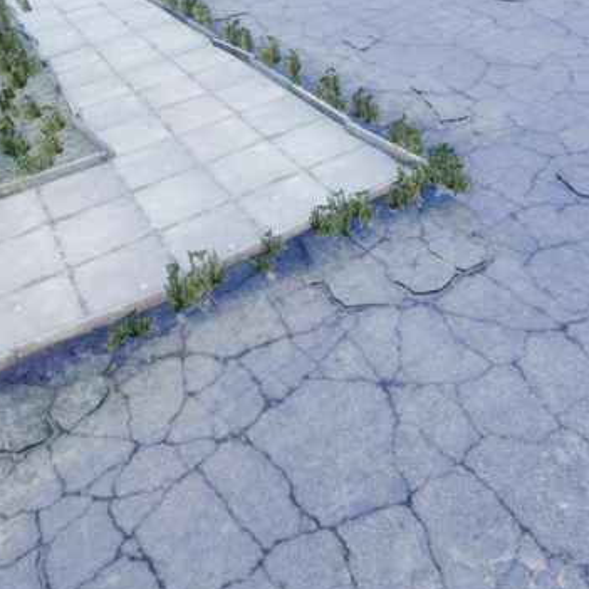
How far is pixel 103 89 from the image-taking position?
29.9ft

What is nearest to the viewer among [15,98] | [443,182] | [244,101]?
[443,182]

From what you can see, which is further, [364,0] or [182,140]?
[364,0]

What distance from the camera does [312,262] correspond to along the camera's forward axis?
17.5 feet

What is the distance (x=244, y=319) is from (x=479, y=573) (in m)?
2.67

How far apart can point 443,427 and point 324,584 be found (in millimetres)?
1352

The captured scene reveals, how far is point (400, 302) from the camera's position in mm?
4962

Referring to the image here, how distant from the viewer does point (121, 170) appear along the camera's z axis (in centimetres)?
714

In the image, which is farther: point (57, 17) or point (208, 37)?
point (57, 17)

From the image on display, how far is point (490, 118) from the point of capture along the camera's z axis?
7048 mm

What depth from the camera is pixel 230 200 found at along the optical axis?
6.37 m

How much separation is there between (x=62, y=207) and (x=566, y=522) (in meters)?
6.12

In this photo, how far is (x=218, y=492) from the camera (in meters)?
3.94

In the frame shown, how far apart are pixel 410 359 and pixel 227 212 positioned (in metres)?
2.86

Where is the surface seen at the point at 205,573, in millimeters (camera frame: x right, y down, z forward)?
(-560, 1726, 3598)

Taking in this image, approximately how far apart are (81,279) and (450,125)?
16.5 feet

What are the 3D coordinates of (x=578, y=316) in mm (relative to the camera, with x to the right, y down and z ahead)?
(2423, 163, 4634)

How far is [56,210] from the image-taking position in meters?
6.63

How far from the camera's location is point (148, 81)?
9.17 meters

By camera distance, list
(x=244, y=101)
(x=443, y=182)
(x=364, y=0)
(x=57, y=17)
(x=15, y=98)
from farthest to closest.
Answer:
(x=57, y=17) > (x=364, y=0) > (x=15, y=98) > (x=244, y=101) > (x=443, y=182)

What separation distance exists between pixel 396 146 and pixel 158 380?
3.96 metres

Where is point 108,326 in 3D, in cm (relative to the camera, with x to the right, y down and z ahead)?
(-177, 28, 516)

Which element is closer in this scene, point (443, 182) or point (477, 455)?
point (477, 455)
